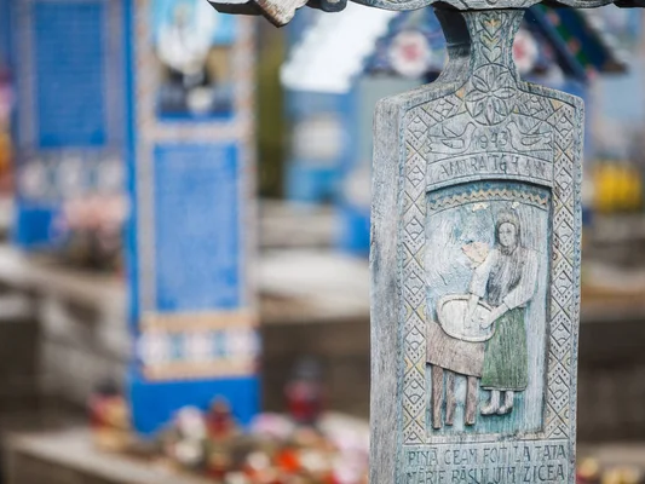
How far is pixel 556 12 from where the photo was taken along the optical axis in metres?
9.42

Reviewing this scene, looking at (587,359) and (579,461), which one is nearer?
(579,461)

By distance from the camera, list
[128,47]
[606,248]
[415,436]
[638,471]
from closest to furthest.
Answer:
[415,436] < [638,471] < [128,47] < [606,248]

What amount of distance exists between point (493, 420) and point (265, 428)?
5.39 meters

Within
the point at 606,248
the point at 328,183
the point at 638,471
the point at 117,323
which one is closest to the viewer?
the point at 638,471

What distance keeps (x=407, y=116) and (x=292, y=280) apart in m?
12.0

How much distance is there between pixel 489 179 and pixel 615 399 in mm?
9444

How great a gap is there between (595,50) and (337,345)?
6292 mm

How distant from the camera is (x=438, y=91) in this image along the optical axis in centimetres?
643

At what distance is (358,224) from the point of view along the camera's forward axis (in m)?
20.1

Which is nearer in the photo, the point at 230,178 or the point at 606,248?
the point at 230,178

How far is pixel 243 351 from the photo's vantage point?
12886 mm

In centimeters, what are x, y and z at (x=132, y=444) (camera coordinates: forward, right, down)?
(1187, -103, 110)

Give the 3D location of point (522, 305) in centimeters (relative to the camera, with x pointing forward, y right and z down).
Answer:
(665, 61, 19)

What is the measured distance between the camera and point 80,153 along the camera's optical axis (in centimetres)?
2021

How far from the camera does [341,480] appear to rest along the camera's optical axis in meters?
10.1

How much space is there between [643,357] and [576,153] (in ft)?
31.4

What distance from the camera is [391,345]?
21.1ft

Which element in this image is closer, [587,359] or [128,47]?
[128,47]

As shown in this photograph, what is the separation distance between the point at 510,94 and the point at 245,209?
6.25 meters

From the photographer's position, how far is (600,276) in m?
18.4

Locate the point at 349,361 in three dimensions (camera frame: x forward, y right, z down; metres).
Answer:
(15.46, 0.19, 0.84)

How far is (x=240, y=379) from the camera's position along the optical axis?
1284cm
